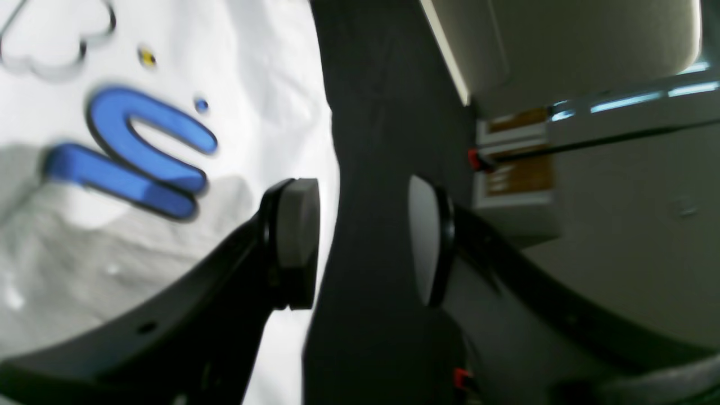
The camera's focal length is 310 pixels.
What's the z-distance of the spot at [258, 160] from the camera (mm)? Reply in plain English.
Along the camera's viewing axis, the spot at [258, 160] is 229mm out.
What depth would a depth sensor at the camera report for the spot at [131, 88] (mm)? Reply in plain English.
Measured from the camera, the spot at [131, 88] is 163mm away.
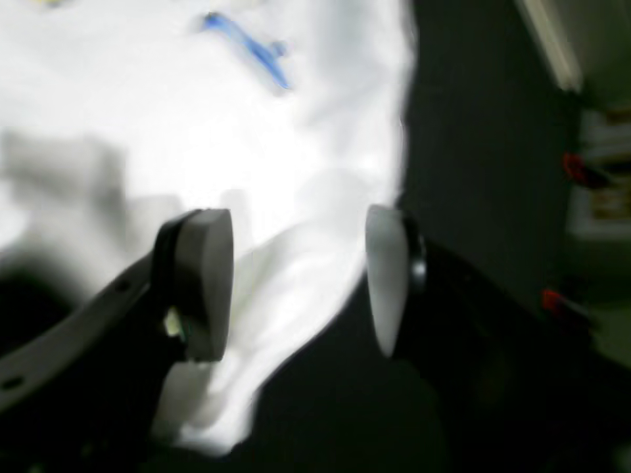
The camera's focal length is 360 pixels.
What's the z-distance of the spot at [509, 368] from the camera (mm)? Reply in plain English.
Along the camera's viewing axis, the spot at [509, 368] is 59mm out.
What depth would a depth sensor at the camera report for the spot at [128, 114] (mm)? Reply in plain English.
Measured from the camera, the spot at [128, 114] is 171mm away.
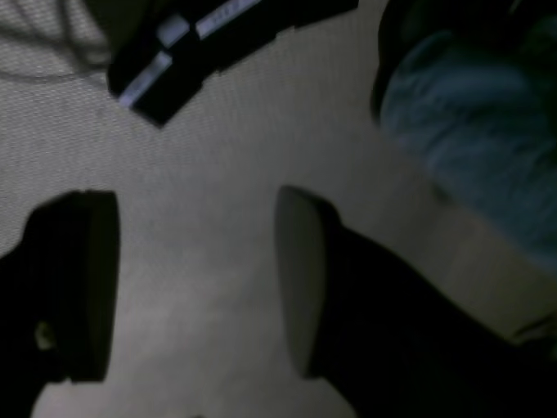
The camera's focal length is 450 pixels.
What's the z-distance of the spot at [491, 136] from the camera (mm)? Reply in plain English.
Along the camera's viewing axis, the spot at [491, 136] is 529mm out.
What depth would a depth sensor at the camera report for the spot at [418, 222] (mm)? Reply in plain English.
Measured from the camera, the spot at [418, 222] is 1003mm away.
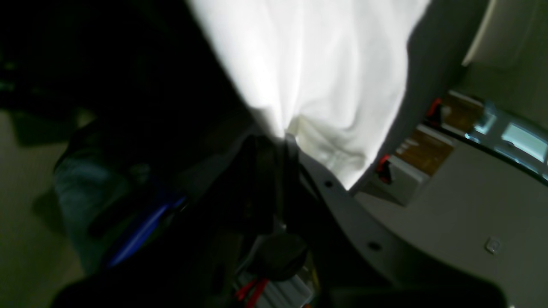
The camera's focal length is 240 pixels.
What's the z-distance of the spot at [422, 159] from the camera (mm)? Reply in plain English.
Along the camera's viewing axis, the spot at [422, 159] is 1696mm out.
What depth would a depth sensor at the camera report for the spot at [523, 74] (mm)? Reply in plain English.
Measured from the camera, the spot at [523, 74] is 601mm away.
